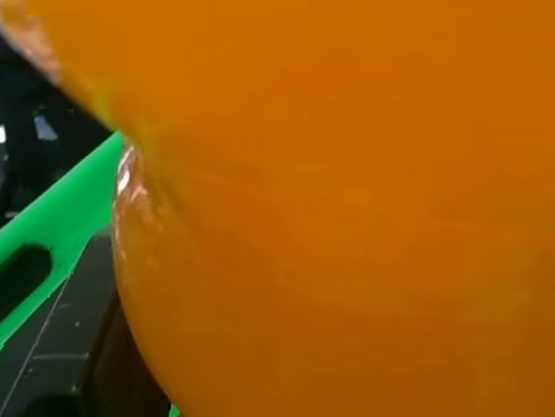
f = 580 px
- How far does the camera sit from the surface at (53, 369)? Reply in plain English.
- Looking through the camera, the surface at (53, 369) is about 6.4 centimetres away.
- I want to know how far the surface at (86, 347) is from the camera. Reply in plain English.
- The camera's distance to the surface at (86, 347) comes out to 6.5 centimetres.
- For this image, determine the depth of the surface at (183, 355). Reply in plain English.
- The surface at (183, 355) sits 6.5 centimetres from the camera.
- Along the viewing direction, how far away is the surface at (92, 11)? Reply in plain English.
- The range from the camera to the surface at (92, 11) is 5.1 centimetres.
- Give the depth of the surface at (189, 8) relative to the camera. Reply in plain English.
- In this image, the depth of the surface at (189, 8) is roughly 4.8 centimetres.
- the depth at the surface at (501, 3)? Reply in plain English.
- The picture puts the surface at (501, 3) at a depth of 4.4 centimetres.
- Depth of the surface at (523, 37) from the viewer? Reply in plain English.
- The surface at (523, 37) is at a depth of 4.5 centimetres.
- How far apart, point to point, are the surface at (523, 37) and the surface at (53, 369)? Reply in plain English.
- The distance separating the surface at (523, 37) and the surface at (53, 369) is roughly 5.6 centimetres.
